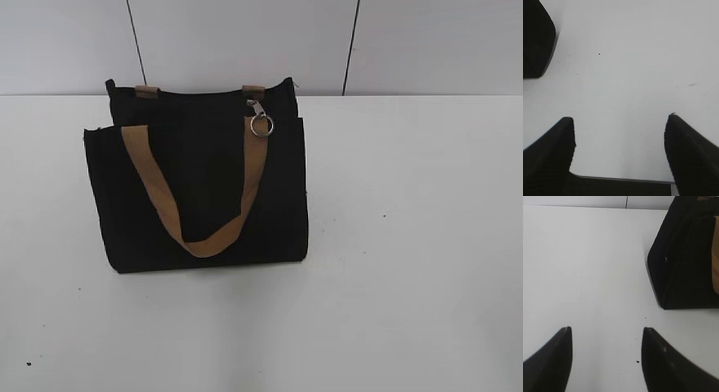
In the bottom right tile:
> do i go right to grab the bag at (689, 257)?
Yes
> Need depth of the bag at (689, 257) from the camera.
13.8 inches
